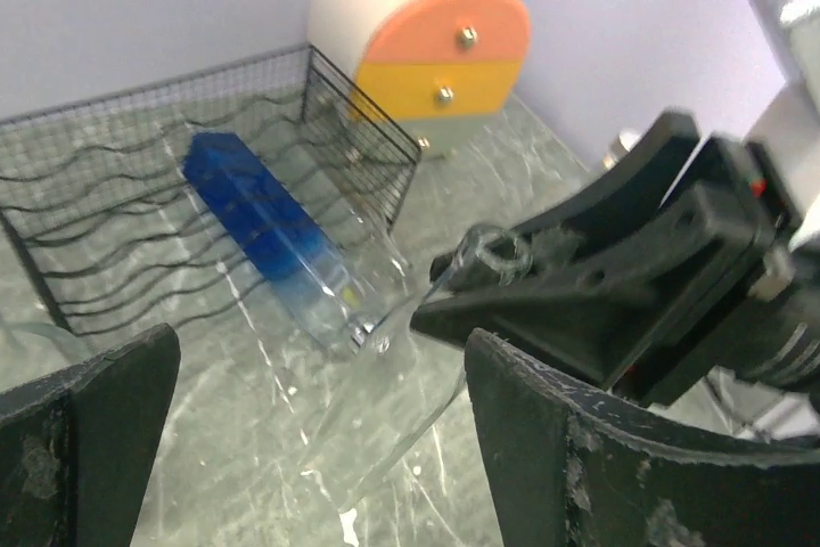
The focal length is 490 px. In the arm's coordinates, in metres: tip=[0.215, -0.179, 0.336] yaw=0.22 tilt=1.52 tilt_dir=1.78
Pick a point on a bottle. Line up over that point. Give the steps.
Bottle: pixel (1, 353)
Spot straight below the gripper: (246, 522)
Error right in the image ≈ -0.150 m
Error up in the image ≈ 0.046 m
Image right, in the arm's axes = (cos(yaw), sin(yaw)) = (cos(0.22), sin(0.22)) = (0.976, 0.218)
Image up, in the arm's axes = (-sin(yaw), cos(yaw)) = (-0.218, 0.976)
Move = error right · image right + error up · image up = -0.150 · (0.976, 0.218) + 0.046 · (-0.218, 0.976) = (-0.156, 0.012) m
Goal = tip + move = (0.215, -0.179) + (-0.156, 0.012) = (0.059, -0.167) m
Length of the move = √((-0.156)² + 0.012²) = 0.156 m
Lined up already (within 0.02 m)? 0.156 ≥ 0.02, so no
